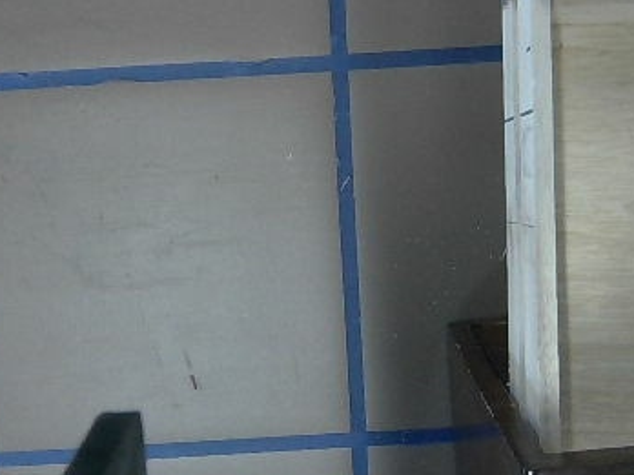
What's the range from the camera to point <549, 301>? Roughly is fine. About 38 centimetres.
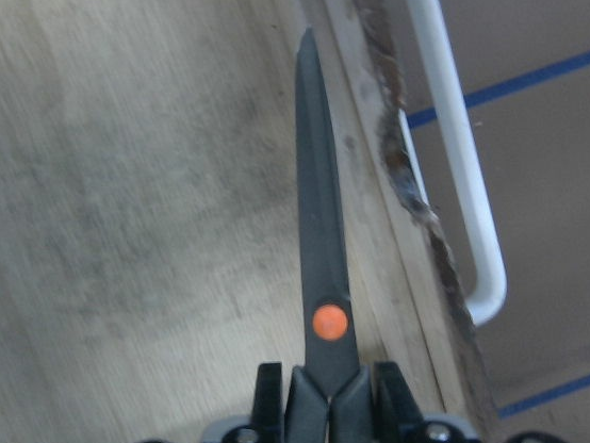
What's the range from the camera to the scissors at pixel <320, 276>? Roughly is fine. About 14 centimetres.
